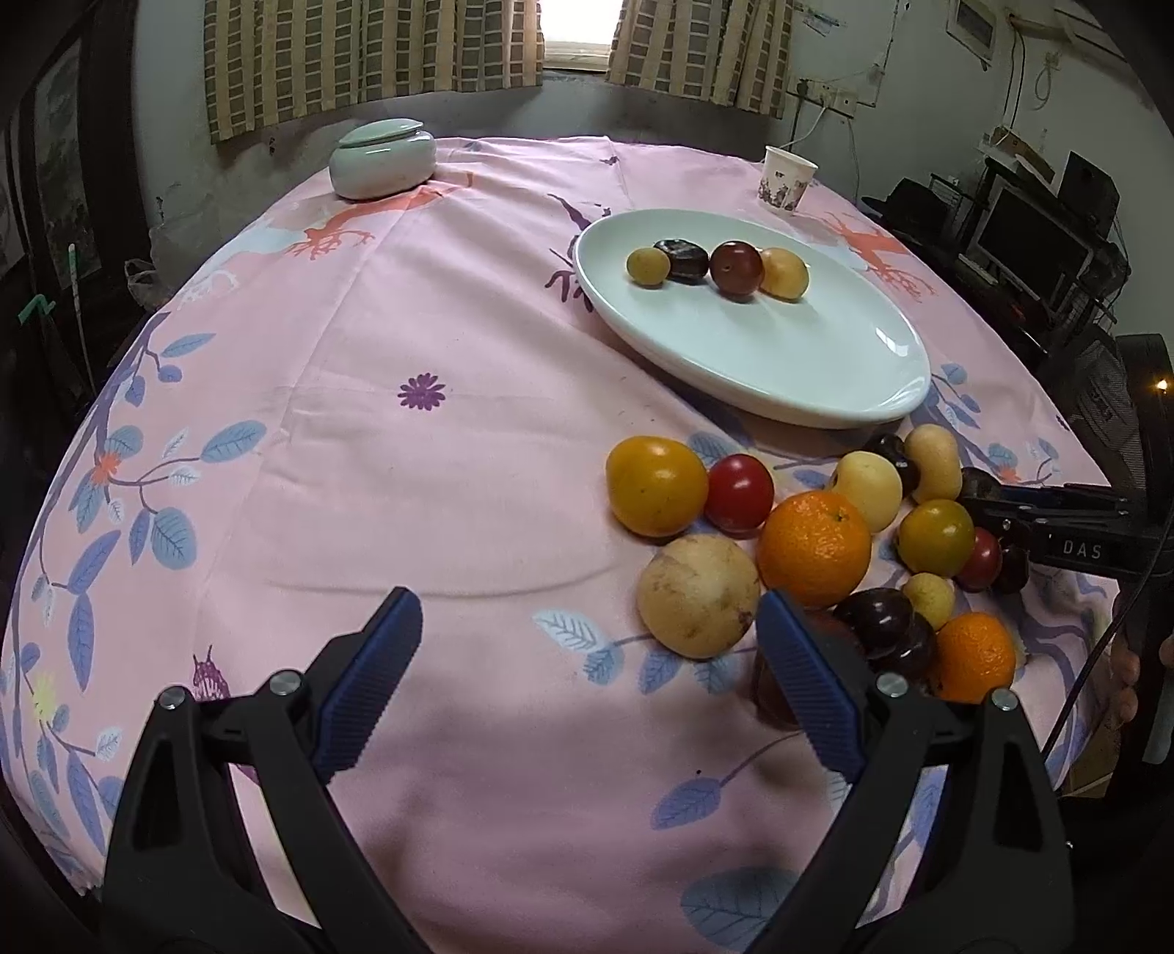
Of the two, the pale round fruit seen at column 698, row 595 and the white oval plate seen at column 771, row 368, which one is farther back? The white oval plate is further.
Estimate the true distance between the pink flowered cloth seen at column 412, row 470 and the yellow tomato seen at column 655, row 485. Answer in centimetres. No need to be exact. Looks like 11 cm.
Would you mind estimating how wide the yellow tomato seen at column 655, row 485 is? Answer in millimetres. About 38 mm across.
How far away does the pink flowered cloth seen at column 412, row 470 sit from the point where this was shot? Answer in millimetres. 188 mm from the camera.
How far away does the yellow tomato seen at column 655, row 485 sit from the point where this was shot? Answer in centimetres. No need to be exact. 16 cm from the camera.
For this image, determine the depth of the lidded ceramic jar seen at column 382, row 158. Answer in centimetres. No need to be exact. Somewhere near 39 cm.
